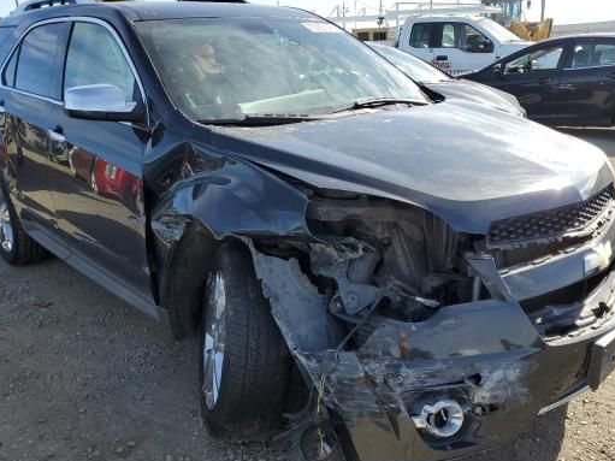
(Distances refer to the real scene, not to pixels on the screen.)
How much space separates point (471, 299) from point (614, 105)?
28.3ft

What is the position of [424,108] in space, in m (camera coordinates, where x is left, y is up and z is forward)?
(-0.60, 0.63, 3.23)

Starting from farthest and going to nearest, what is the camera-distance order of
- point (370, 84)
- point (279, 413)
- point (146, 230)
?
point (370, 84) > point (146, 230) > point (279, 413)

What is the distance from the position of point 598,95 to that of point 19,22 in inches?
320

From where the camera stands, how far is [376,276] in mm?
2172

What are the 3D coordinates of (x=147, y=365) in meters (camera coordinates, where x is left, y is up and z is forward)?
(0.89, -0.75, 3.43)

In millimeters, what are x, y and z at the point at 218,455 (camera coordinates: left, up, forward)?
(386, -975, 2684)

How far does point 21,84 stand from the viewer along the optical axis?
4352 millimetres

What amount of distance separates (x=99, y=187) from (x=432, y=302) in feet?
6.46

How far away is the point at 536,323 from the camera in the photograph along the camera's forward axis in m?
2.04

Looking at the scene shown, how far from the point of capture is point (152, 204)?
2.85 m

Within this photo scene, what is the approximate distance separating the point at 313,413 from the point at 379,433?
0.25 metres

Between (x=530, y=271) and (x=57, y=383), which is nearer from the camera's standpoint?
(x=530, y=271)

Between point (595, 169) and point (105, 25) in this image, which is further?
point (105, 25)

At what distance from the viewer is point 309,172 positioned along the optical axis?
2.24 meters

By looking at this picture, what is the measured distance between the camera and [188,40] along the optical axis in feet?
10.6

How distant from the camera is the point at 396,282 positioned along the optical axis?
2.11 metres

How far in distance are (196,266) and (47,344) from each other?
1579mm

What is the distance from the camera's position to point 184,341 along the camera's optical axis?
363cm

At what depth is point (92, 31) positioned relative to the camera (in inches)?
139

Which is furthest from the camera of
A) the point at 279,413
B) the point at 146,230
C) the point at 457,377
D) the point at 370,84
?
the point at 370,84

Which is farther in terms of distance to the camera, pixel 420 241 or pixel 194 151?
pixel 194 151

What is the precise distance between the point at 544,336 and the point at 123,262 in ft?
6.91
